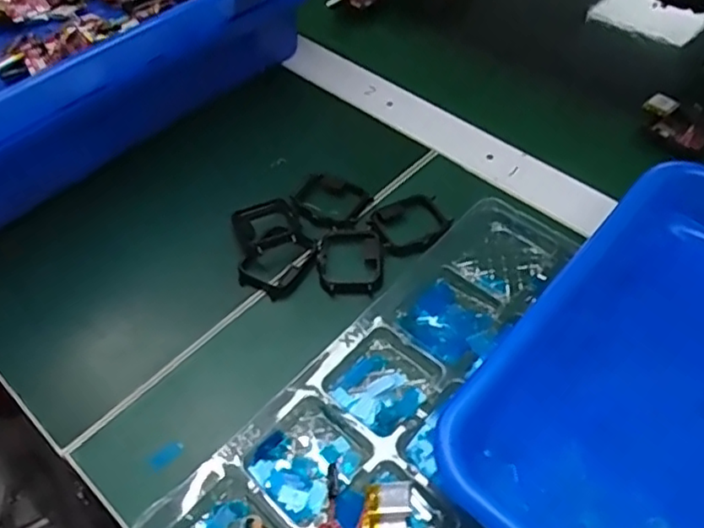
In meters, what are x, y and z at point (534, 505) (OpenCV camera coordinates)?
(0.075, 0.099, 0.258)

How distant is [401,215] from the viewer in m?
0.396

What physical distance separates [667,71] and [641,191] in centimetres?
102.8

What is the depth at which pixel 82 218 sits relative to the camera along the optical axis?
1.415ft

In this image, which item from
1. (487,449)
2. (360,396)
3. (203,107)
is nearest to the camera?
(487,449)

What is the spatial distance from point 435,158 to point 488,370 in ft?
0.635

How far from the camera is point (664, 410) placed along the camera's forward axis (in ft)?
0.950

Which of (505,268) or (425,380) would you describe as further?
(505,268)

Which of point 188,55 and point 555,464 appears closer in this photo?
point 555,464

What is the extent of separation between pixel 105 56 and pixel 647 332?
32.2 centimetres

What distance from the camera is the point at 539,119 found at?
133.4 cm

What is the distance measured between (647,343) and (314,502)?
17.5 centimetres

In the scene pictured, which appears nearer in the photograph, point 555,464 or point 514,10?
point 555,464

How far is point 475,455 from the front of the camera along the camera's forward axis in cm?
25.7

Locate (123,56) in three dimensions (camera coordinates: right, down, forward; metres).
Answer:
(-0.132, -0.120, 0.366)

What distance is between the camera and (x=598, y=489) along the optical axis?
267mm

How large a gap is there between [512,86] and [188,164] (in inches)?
40.57

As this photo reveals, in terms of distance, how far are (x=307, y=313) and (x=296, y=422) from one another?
67 mm

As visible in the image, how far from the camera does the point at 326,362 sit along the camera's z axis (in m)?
0.321

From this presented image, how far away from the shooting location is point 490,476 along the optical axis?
10.11 inches

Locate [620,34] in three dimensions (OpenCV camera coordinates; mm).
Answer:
(515, -442, 1213)

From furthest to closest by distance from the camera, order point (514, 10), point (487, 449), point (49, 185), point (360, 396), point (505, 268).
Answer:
point (514, 10) > point (49, 185) > point (505, 268) > point (360, 396) > point (487, 449)

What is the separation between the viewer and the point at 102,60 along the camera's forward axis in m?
0.352
